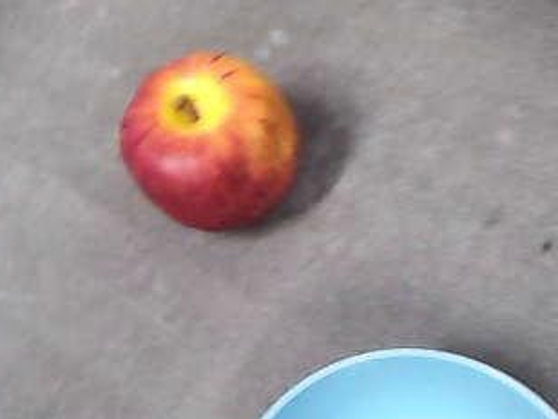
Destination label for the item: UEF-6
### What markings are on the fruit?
It has a few short dark streaks on its skin.

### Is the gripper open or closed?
The gripper isn't visible in this photo, so I can't tell.

### How far into the scene is the spot at (555,383), counting from the camera?
31.1 centimeters

### Nearer to camera: the spot at (287,24), or the apple at (211,140)?
the apple at (211,140)

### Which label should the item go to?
UEF-6

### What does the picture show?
A red and yellow apple sits on a gray surface, with part of a light blue round object at the bottom edge.

